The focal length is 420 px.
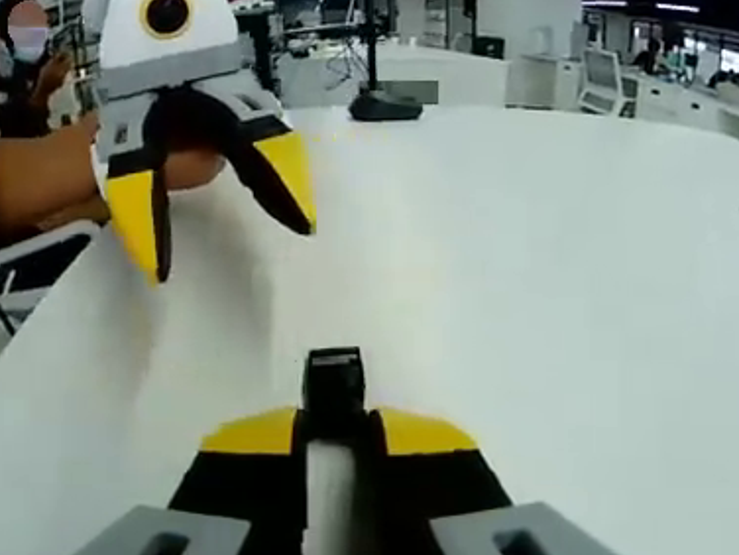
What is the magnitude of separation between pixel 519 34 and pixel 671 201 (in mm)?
4459

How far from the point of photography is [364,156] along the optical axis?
1.282ft

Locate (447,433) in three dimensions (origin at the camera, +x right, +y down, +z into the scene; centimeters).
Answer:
(2.0, 4.0, 10.1)

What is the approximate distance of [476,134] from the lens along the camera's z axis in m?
0.471

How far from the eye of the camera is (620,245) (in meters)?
0.236

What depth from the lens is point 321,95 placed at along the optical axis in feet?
6.237

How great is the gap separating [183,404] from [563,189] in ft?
1.028

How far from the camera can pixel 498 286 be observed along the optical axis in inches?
8.03

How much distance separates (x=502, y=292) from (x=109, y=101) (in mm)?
223

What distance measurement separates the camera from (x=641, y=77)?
2.351 m

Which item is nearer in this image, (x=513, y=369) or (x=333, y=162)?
(x=513, y=369)

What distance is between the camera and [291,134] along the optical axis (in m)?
0.182

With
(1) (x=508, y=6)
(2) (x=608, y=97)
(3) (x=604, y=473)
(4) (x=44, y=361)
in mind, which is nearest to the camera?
(3) (x=604, y=473)

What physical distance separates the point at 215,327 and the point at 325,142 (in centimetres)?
31.2

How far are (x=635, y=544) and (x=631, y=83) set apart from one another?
340.4 cm

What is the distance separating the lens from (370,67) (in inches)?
63.28

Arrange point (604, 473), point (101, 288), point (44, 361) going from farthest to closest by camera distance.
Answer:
point (101, 288) > point (44, 361) > point (604, 473)

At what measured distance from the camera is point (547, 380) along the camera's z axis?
0.150 m

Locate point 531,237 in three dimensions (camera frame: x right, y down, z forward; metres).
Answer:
(0.101, -0.024, 0.247)

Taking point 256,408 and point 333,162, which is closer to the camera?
point 256,408

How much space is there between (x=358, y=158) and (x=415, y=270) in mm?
199

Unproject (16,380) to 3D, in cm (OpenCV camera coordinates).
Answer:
(-15.1, 4.9, 13.0)

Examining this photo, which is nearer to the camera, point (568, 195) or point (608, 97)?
point (568, 195)
